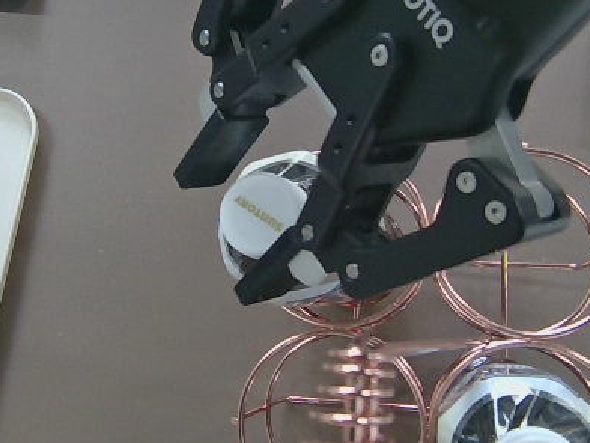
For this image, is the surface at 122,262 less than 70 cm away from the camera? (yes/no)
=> yes
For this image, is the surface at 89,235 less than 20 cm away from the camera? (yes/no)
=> no
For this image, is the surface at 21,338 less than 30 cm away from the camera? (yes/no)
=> no
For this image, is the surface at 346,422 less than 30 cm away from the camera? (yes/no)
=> no
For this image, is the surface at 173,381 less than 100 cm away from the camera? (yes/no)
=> yes
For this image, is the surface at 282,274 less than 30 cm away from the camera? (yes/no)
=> yes
